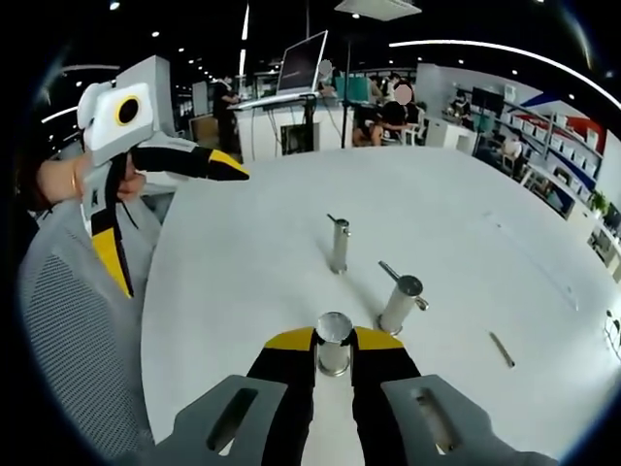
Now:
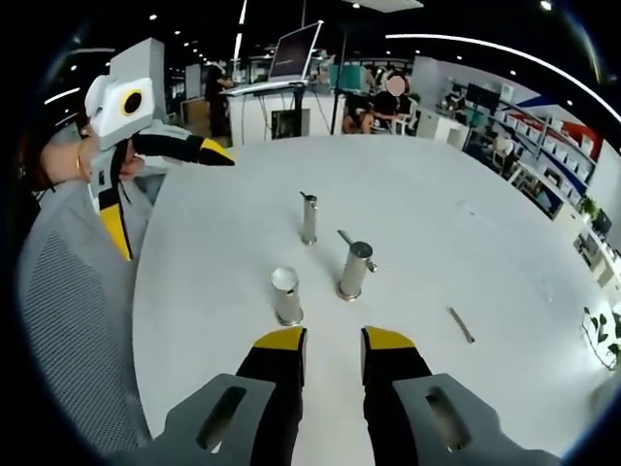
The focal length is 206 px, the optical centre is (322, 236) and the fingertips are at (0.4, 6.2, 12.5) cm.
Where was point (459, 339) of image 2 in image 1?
[499, 364]
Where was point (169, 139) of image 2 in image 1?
[173, 152]
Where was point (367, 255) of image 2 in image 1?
[417, 293]
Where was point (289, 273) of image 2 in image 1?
[339, 320]
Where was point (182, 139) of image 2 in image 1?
[188, 151]
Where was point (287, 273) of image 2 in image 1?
[337, 320]
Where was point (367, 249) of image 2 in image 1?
[416, 284]
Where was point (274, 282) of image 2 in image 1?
[319, 331]
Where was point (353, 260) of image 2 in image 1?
[402, 298]
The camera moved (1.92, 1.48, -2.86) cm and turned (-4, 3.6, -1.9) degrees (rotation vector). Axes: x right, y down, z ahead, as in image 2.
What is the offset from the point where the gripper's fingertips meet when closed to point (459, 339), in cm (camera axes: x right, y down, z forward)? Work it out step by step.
Same point in image 1: (499, 364)
Lens distortion: too large to triangulate
Depth by eye ≈ 16.4 cm
Right of the camera ≈ 14.7 cm
Down from the camera ≈ 11.0 cm
From the fingertips = (right, down, depth) − fingertips = (14.7, 11.0, 16.4) − (0.4, 6.2, 12.5) = (14.3, 4.8, 3.9) cm
If I closed now, would that point be between the fingertips? no
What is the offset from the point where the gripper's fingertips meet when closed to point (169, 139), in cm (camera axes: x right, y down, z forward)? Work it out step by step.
Same point in image 1: (173, 152)
Lens distortion: too large to triangulate
Depth by eye ≈ 16.5 cm
Right of the camera ≈ -17.4 cm
Down from the camera ≈ -11.1 cm
From the fingertips = (right, down, depth) − fingertips = (-17.4, -11.1, 16.5) − (0.4, 6.2, 12.5) = (-17.8, -17.3, 4.0) cm
If I closed now, would that point be between the fingertips? no
